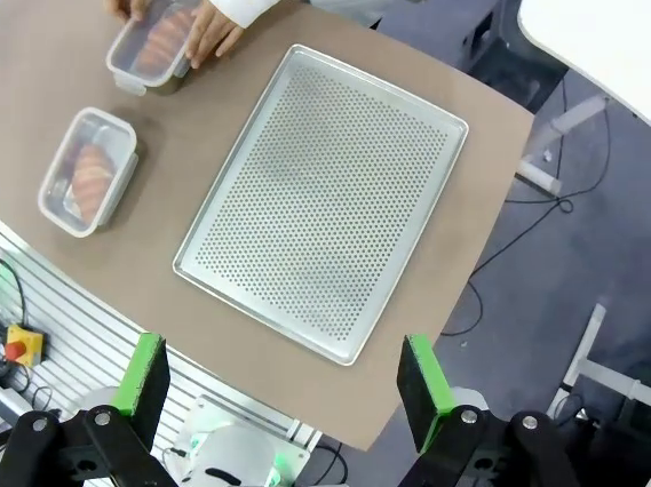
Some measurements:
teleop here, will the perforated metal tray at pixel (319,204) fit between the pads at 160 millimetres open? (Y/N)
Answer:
N
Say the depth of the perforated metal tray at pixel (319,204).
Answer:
approx. 0.610 metres
